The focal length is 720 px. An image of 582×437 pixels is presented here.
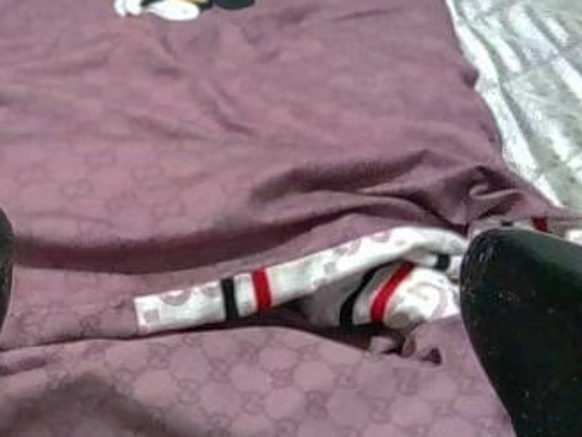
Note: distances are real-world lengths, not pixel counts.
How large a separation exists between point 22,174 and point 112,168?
0.151 feet

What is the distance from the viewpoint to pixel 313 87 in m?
0.54

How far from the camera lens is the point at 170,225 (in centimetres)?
33.3

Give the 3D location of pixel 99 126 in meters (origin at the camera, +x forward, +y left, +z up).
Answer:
(0.470, 0.128, 0.062)

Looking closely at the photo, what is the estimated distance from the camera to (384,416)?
274 millimetres

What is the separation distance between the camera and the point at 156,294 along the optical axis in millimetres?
314

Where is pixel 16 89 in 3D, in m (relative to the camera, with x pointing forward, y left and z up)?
(0.495, 0.196, 0.093)

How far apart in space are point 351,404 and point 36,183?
0.616 ft

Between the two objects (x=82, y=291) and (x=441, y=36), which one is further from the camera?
(x=441, y=36)

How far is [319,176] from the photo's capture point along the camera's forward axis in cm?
36.6

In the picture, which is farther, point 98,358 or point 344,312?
point 344,312

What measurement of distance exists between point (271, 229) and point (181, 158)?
6.5cm

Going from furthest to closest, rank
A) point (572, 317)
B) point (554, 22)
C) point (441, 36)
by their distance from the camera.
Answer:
point (554, 22) → point (441, 36) → point (572, 317)

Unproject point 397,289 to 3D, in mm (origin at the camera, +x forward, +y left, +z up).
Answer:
(358, -50, -34)

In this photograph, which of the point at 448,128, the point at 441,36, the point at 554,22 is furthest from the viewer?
the point at 554,22

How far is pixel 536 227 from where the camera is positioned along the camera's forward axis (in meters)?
0.38

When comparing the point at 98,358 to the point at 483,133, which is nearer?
the point at 98,358

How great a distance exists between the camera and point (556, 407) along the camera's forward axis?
0.277 ft

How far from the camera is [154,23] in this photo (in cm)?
60.2

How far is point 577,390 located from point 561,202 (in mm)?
453

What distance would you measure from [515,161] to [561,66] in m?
0.18

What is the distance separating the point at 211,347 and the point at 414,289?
113 mm

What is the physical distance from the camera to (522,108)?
60.5 centimetres
